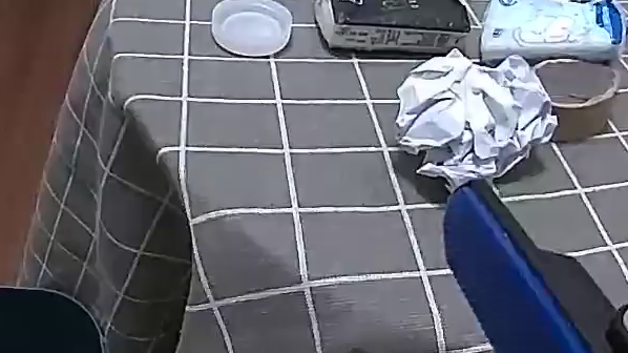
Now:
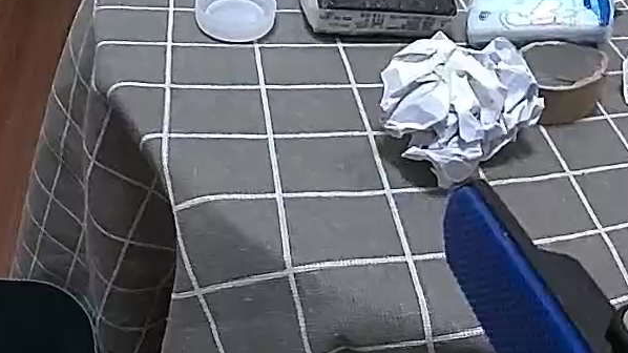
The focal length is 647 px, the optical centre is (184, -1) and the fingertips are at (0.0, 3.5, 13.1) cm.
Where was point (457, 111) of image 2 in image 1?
[472, 128]
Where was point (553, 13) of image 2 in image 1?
[566, 31]
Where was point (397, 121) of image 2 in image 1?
[413, 137]
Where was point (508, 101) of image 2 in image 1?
[522, 119]
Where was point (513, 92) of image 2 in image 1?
[526, 110]
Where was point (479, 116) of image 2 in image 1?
[493, 133]
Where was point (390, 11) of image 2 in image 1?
[405, 27]
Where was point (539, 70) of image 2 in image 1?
[552, 88]
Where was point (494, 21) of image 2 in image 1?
[507, 38]
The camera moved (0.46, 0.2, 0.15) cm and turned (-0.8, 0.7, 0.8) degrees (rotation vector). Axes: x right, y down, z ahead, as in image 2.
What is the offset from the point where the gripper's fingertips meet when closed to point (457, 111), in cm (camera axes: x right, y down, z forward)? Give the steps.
In image 1: (472, 128)
Lens distortion: too large to triangulate
Estimated depth ≈ 21.6 cm
Right of the camera ≈ 9.8 cm
Down from the camera ≈ 4.0 cm
From the fingertips = (right, down, depth) - fingertips = (9.8, 4.0, 21.6) - (0.0, 3.5, 13.1) = (9.8, 0.5, 8.5) cm
If I closed now, would that point be between the fingertips? no
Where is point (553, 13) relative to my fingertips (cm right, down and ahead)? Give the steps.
In image 1: (566, 31)
Lens distortion: too large to triangulate
Estimated depth ≈ 28.4 cm
Right of the camera ≈ 18.4 cm
Down from the camera ≈ 0.7 cm
From the fingertips = (right, down, depth) - fingertips = (18.4, 0.7, 28.4) - (0.0, 3.5, 13.1) = (18.4, -2.8, 15.3) cm
If I closed now, would that point be between the fingertips? no
